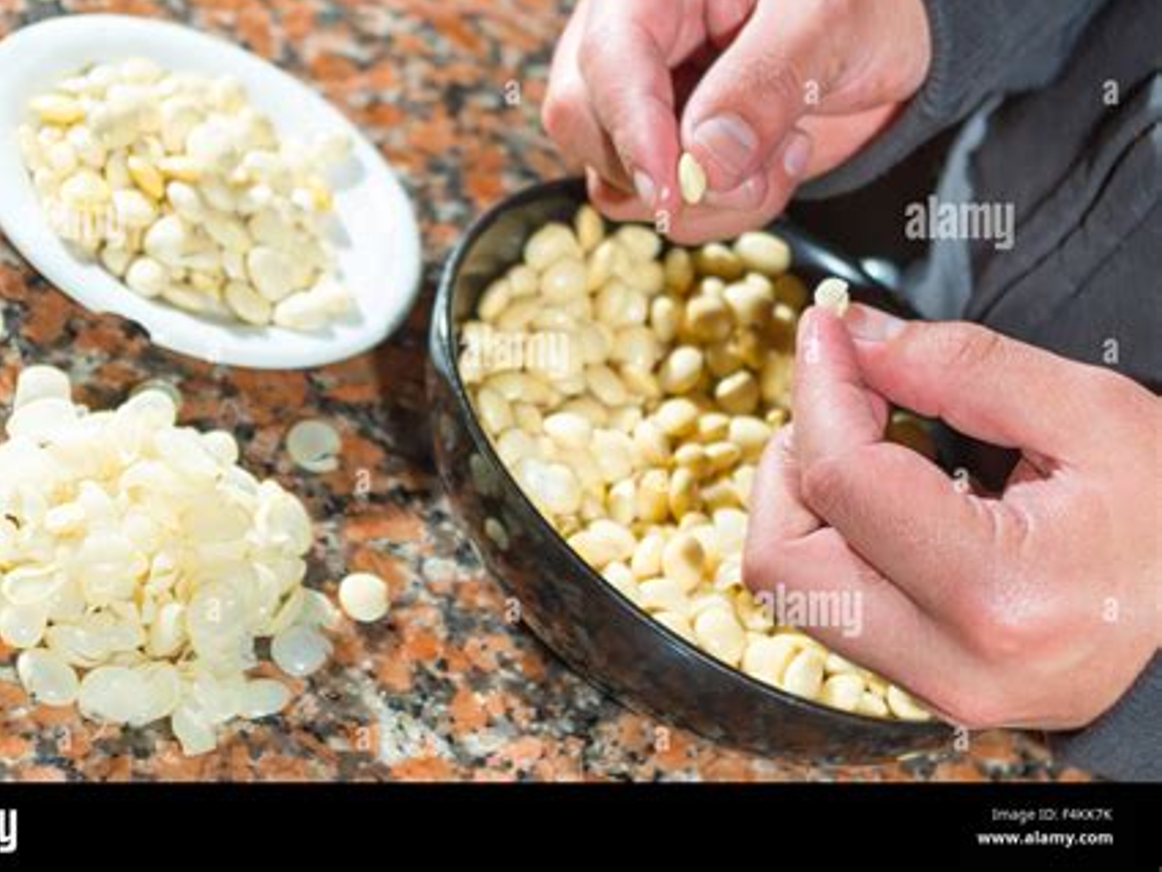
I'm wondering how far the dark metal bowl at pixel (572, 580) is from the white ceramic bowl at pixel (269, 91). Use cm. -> 24.3 centimetres
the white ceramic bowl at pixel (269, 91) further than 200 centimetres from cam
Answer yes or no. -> no
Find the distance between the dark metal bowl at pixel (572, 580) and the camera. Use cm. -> 77.8 centimetres
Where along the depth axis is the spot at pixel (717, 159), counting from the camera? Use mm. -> 826 millimetres
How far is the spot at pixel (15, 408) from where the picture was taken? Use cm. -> 82.1 centimetres
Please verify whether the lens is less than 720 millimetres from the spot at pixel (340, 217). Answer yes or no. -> no
